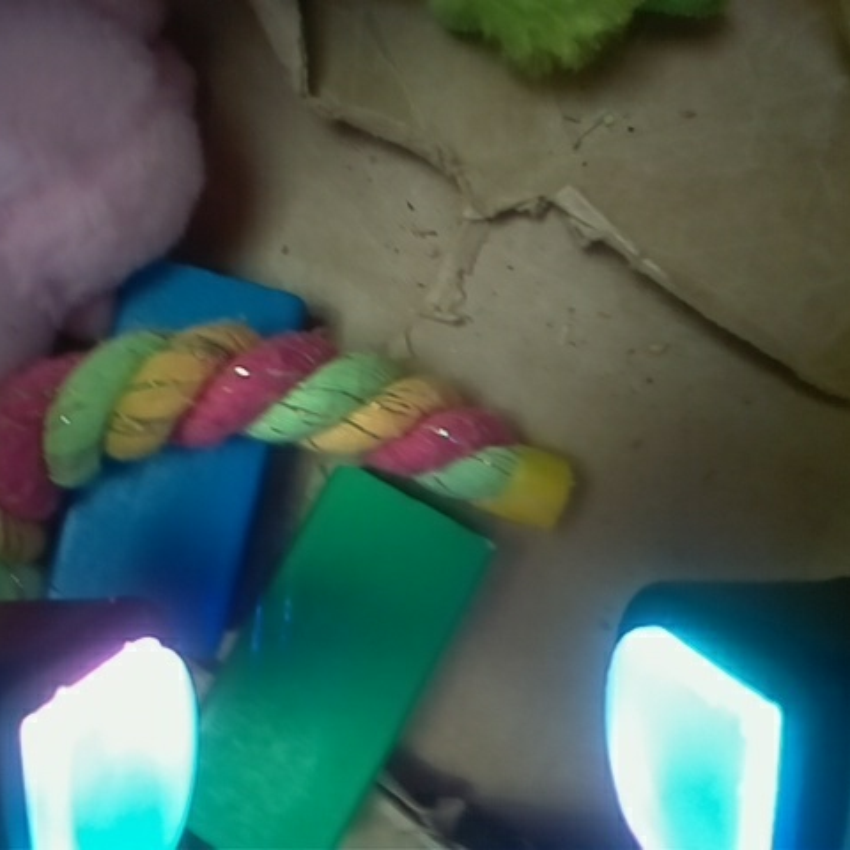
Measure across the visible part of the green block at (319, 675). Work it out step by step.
Actual size ≈ 3.1 cm
Endpoints: (245, 634), (405, 722)
Size in the image = √((405 − 245)² + (722 − 634)²) = 183 px
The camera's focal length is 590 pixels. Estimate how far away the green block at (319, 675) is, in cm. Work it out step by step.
Depth = focal length × actual size / size in the image = 590 × 3.1 / 183 = 10.0 cm
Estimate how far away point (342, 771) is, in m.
0.10
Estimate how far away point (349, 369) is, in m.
0.10
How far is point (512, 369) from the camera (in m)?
0.12
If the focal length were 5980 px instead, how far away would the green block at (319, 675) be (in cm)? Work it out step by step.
Depth = focal length × actual size / size in the image = 5980 × 3.1 / 183 = 101.3 cm
